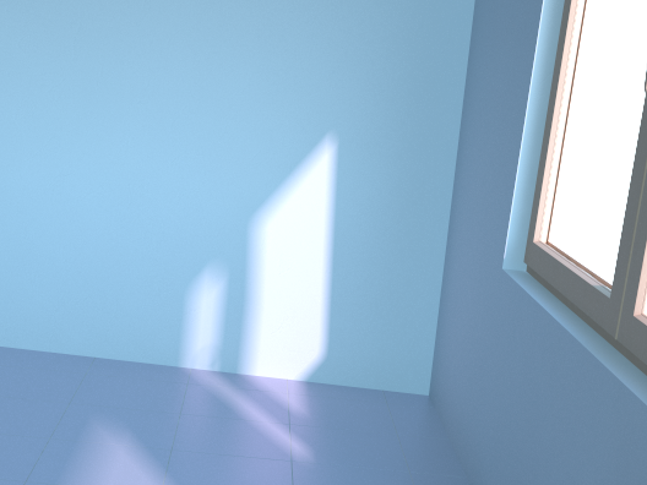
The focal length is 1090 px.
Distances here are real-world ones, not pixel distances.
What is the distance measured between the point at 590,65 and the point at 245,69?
1.50 metres

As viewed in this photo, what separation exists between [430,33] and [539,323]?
1.79 m

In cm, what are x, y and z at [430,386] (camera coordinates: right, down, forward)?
(43, 58, 436)

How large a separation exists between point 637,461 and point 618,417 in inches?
5.8

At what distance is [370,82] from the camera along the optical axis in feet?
14.2

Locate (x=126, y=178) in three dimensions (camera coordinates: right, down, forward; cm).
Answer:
(-77, -25, 427)

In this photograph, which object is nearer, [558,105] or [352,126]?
[558,105]

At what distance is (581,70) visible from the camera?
3160mm

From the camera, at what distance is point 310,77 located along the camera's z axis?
14.1ft

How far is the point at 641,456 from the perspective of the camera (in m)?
2.07

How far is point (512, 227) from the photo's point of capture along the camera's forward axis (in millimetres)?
3347

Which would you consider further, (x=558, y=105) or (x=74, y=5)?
(x=74, y=5)

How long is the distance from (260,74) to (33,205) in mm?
1027

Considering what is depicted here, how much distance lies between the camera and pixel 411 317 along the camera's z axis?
172 inches

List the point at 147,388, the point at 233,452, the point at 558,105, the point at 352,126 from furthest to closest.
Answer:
the point at 352,126, the point at 147,388, the point at 233,452, the point at 558,105

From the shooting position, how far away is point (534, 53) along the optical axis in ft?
10.7

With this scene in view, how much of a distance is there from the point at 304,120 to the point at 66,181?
37.9 inches

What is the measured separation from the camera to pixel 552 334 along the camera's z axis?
2.75 m

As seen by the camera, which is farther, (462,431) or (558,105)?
(462,431)

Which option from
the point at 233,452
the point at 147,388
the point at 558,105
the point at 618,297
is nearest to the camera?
the point at 618,297

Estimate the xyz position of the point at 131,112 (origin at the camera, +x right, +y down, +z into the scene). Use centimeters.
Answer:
(-75, -51, 426)

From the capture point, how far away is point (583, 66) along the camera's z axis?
3208mm

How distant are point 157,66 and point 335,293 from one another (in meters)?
1.13
